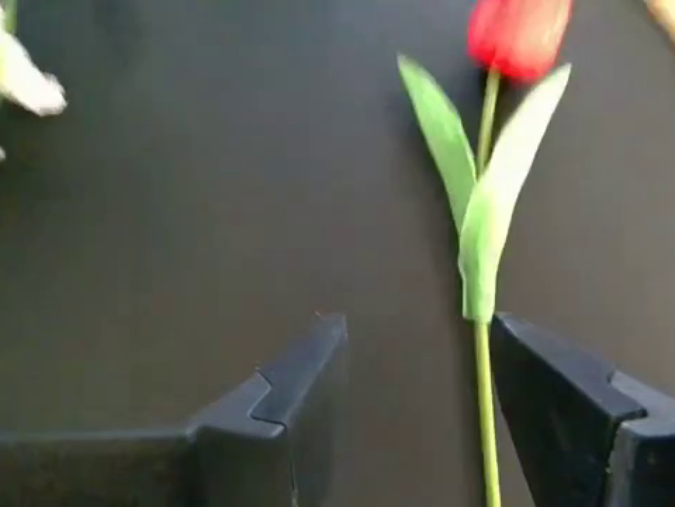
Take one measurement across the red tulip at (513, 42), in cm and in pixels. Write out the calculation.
Actual size: about 3.3 cm
Edge pixels: (467, 42), (560, 42)
Size in the image = 560 - 467 = 93 px
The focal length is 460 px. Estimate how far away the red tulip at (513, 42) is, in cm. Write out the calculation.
Depth = focal length * actual size / size in the image = 460 * 3.3 / 93 = 16.3 cm
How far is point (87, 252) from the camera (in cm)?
16.5
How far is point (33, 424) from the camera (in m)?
0.152
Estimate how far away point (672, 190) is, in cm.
18.1
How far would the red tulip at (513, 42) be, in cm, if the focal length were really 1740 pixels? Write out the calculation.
Depth = focal length * actual size / size in the image = 1740 * 3.3 / 93 = 61.7 cm
